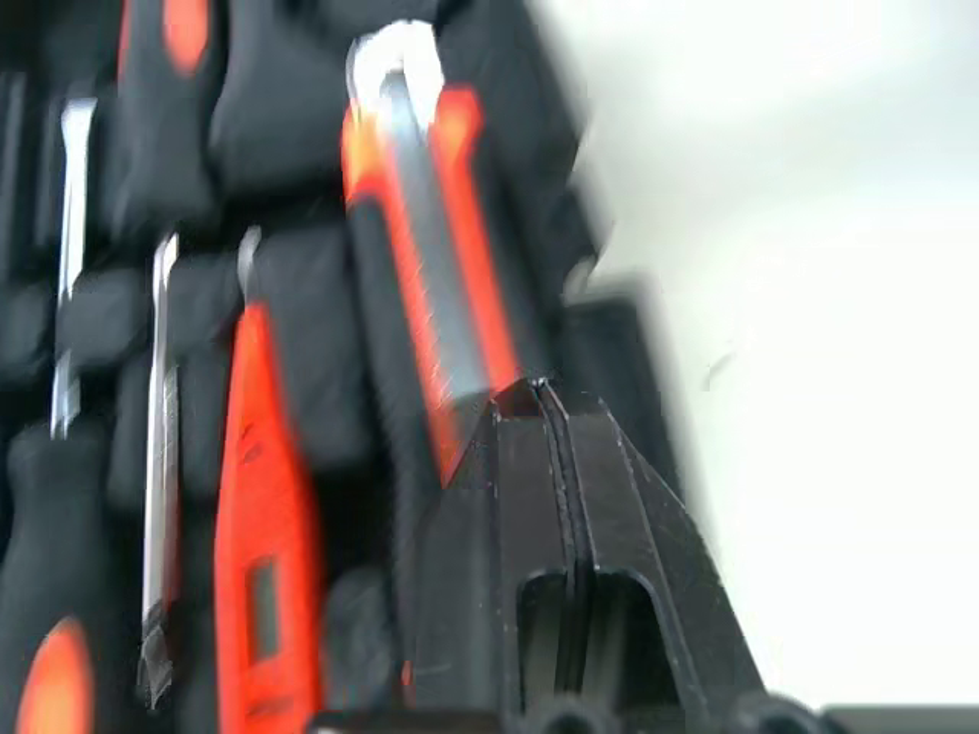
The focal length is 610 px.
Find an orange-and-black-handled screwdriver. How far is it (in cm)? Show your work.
Pixel: (266, 542)
Opposite edges: (222, 481), (309, 481)
Apparent size = 309 - 222 = 87 px
True size: about 1.5 cm
Depth = focal length * true size / apparent size = 610 * 1.5 / 87 = 10.5 cm
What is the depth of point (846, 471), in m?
0.12
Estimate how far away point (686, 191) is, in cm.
15.0
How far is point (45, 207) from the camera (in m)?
0.14
